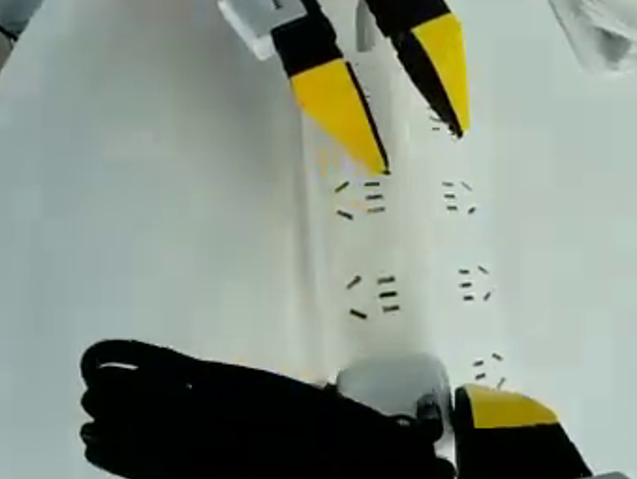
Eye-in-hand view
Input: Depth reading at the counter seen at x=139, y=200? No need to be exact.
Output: 7 inches
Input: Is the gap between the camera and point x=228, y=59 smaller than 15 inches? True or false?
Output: True
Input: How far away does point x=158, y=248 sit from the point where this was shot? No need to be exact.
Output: 7 inches
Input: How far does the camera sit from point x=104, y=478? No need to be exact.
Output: 6 inches
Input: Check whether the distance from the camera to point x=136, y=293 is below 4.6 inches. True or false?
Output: False
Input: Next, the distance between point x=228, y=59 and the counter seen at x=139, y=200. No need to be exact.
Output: 4 inches
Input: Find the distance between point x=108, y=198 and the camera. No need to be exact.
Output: 7 inches
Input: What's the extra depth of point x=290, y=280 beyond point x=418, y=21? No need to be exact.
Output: 2 inches
